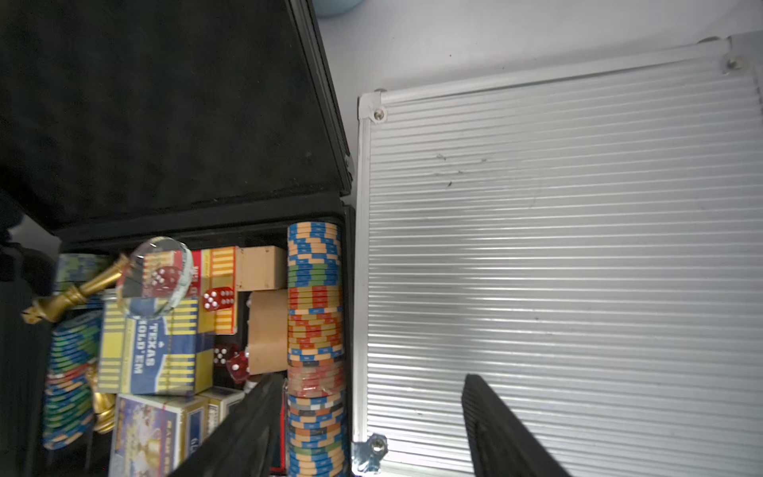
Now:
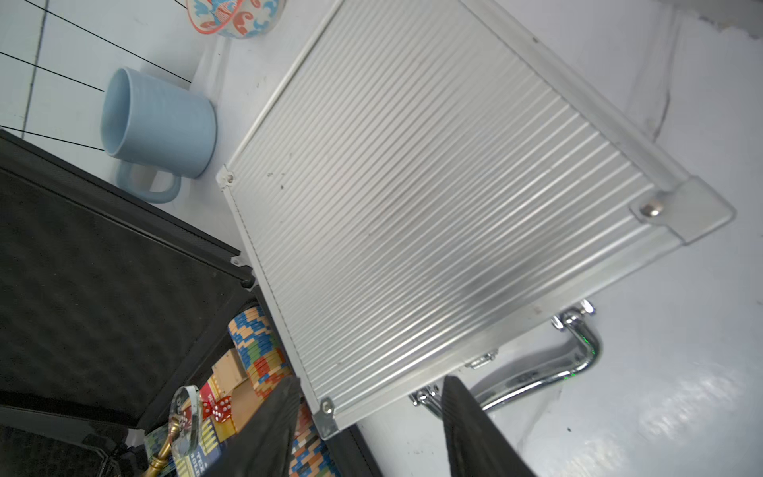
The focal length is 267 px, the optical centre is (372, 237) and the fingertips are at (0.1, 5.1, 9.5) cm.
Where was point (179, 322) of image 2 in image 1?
[217, 168]
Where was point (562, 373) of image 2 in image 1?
out of view
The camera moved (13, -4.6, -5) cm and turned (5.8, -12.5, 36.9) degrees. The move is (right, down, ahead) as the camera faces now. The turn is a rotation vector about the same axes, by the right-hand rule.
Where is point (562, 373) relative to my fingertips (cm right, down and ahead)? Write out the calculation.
Same point in image 1: out of view, so can't triangulate
Depth ≈ 15.4 cm
Right of the camera ≈ 11.0 cm
Down from the camera ≈ 7.3 cm
Offset = (right, down, depth) - fingertips = (11.0, 7.3, 15.4) - (0.1, 5.1, 9.5) = (10.9, 2.2, 5.9) cm
Between the fingers? no
